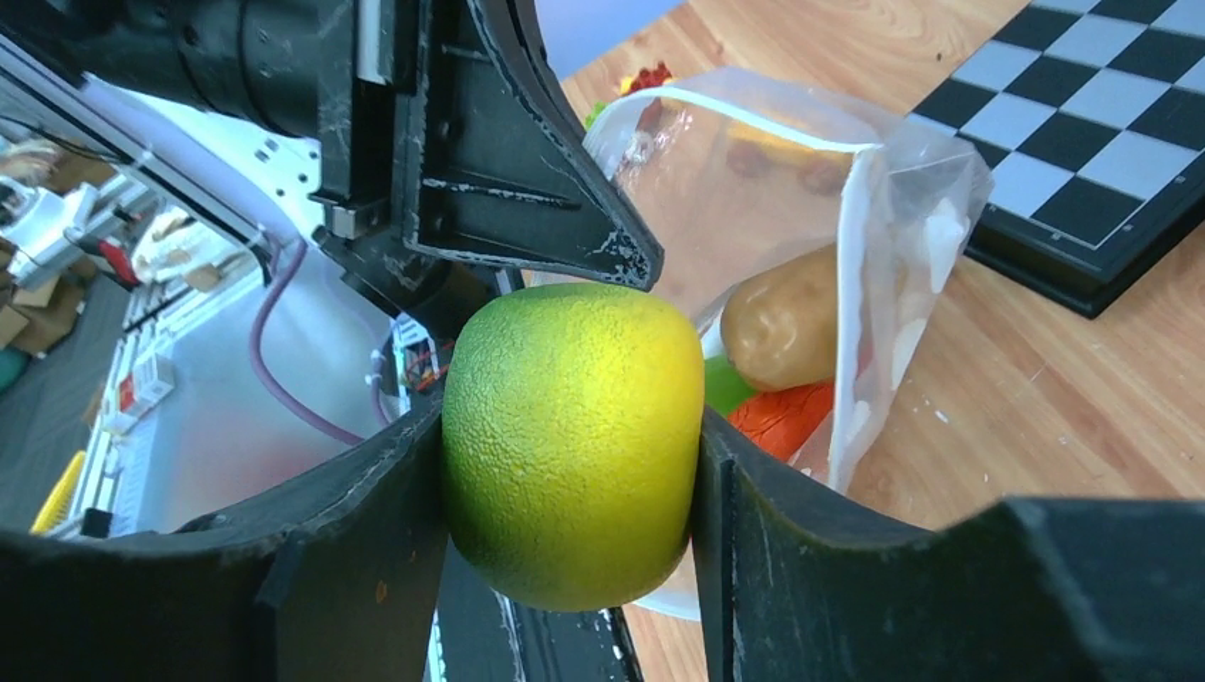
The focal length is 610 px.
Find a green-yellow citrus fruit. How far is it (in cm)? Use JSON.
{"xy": [570, 438], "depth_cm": 10.4}
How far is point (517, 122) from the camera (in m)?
0.184
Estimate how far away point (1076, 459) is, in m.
0.295
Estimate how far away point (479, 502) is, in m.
0.108
